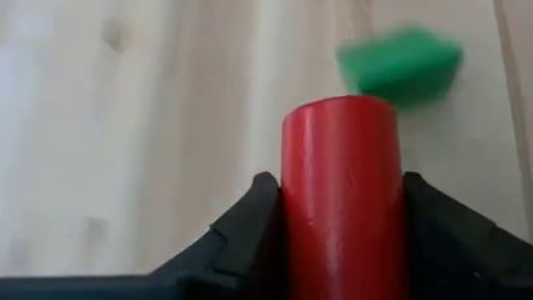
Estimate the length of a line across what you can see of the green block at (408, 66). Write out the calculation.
Actual size ≈ 3.6 cm
Edge pixels: (345, 84), (461, 53)
Apparent size = √((461 - 345)² + (84 - 53)²) = 120 px
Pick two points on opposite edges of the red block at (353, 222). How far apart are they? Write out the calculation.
Actual size ≈ 2.5 cm
Edge pixels: (286, 222), (404, 222)
Apparent size = 404 - 286 = 118 px
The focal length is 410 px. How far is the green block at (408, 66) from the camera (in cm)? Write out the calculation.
Depth = focal length × actual size / apparent size = 410 × 3.6 / 120 = 12.3 cm
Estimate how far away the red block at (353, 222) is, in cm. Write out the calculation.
Depth = focal length × actual size / apparent size = 410 × 2.5 / 118 = 8.7 cm
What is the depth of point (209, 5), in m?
0.164
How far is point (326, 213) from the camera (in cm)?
8.4
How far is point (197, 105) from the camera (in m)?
0.149
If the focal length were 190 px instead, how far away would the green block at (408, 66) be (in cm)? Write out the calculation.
Depth = focal length × actual size / apparent size = 190 × 3.6 / 120 = 5.7 cm
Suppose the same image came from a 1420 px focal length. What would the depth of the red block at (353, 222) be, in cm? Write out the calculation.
Depth = focal length × actual size / apparent size = 1420 × 2.5 / 118 = 30.1 cm
